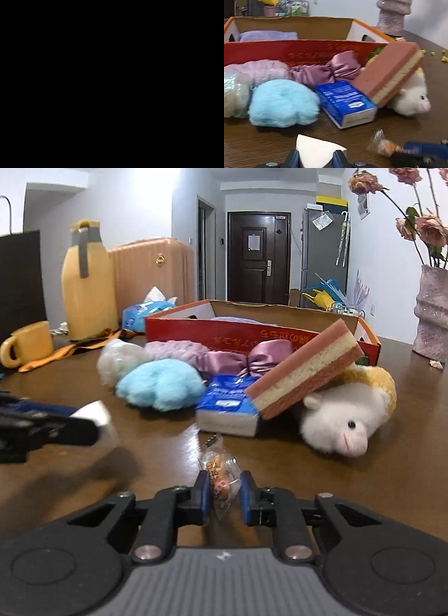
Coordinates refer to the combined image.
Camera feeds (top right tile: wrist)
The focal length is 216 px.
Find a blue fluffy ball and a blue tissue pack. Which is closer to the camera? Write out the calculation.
Blue fluffy ball: pixel (283, 103), depth ≈ 23.5 cm
Blue tissue pack: pixel (347, 103), depth ≈ 26.0 cm
Comparison: 23.5 < 26.0
Closer to the camera: blue fluffy ball
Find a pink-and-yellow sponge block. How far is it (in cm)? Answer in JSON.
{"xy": [390, 75], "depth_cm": 25.9}
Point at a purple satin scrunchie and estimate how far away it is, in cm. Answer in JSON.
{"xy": [327, 72], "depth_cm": 30.6}
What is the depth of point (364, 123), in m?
0.272
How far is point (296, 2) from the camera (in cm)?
205.0
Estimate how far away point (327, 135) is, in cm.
24.7
